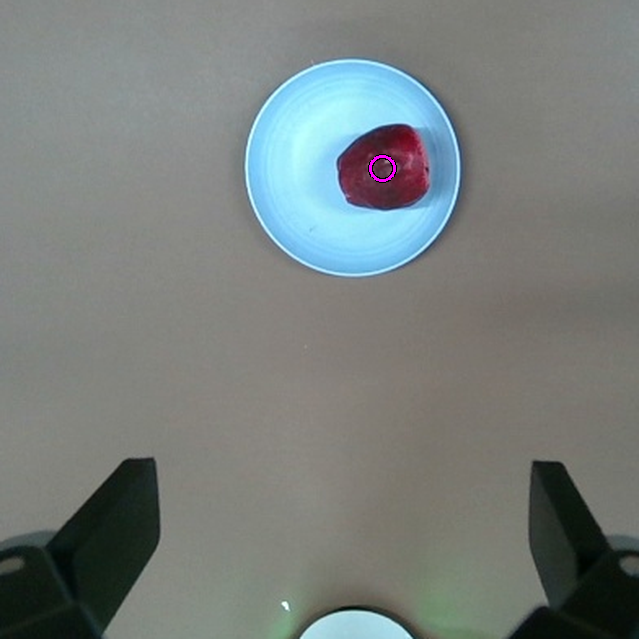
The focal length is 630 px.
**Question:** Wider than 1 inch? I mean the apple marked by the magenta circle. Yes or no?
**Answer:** yes

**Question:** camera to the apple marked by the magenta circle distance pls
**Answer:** 21.1 inches

